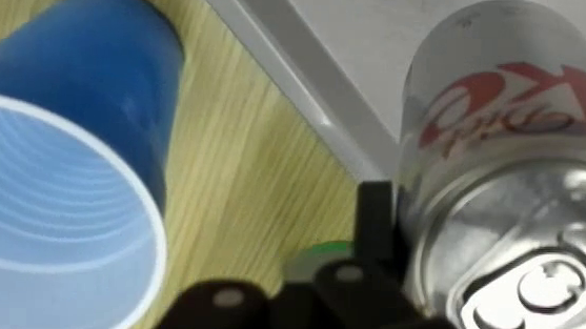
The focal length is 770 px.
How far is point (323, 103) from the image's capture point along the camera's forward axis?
1.010 feet

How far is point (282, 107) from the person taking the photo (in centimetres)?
32.8

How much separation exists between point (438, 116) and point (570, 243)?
0.133 ft

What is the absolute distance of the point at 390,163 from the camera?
1.074 feet

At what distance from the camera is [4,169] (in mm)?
289

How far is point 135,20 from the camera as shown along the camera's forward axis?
11.32 inches

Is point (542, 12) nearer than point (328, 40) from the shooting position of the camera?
Yes

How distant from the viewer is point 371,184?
158 mm

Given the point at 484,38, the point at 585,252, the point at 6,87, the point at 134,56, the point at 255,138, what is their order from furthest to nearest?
the point at 255,138
the point at 134,56
the point at 6,87
the point at 484,38
the point at 585,252

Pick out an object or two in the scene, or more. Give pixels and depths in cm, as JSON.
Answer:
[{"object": "blue tapered plastic cup", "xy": [6, 184], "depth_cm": 28.6}, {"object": "silver aluminium Coke can", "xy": [532, 139], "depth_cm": 12.8}]

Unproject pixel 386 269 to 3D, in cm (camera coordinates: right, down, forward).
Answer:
(1.6, 1.8, 12.9)

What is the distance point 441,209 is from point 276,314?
3.4 centimetres

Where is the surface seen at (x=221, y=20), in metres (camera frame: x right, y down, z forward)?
(-0.028, -0.057, 0.309)

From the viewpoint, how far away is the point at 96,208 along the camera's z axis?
11.40 inches

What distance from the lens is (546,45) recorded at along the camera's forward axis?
167 millimetres

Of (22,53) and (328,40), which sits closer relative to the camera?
(22,53)

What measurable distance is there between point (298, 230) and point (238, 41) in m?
0.11

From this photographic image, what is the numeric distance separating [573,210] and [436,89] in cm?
5.0
